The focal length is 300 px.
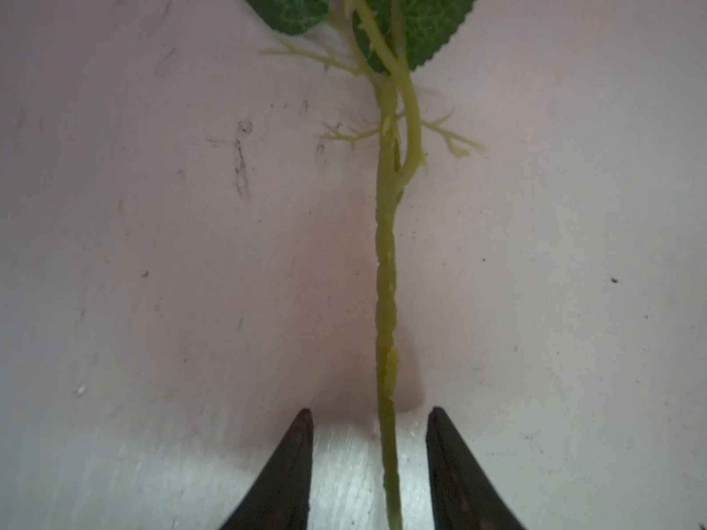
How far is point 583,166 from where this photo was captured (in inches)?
4.09

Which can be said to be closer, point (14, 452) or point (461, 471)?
point (461, 471)

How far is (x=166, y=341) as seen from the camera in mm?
94

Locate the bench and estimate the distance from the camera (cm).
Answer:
(124, 275), 9.1 cm

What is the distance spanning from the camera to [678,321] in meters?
0.112

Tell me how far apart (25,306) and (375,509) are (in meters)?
0.123

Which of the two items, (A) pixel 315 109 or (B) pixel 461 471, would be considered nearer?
(B) pixel 461 471

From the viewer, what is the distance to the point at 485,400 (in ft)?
0.347

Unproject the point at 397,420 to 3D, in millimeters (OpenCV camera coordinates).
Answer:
(16, 51, 104)

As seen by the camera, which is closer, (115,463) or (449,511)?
(449,511)

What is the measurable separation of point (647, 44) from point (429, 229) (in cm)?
10.7

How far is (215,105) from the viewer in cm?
9.1

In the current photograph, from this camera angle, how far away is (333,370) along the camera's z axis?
0.100 meters

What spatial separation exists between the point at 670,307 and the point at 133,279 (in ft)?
0.629

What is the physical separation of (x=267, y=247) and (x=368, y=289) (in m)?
0.035

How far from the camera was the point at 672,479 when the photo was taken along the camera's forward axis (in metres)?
0.116

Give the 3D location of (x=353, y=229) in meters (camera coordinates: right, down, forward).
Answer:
(0.000, -0.011, 0.097)

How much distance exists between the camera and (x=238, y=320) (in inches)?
3.77
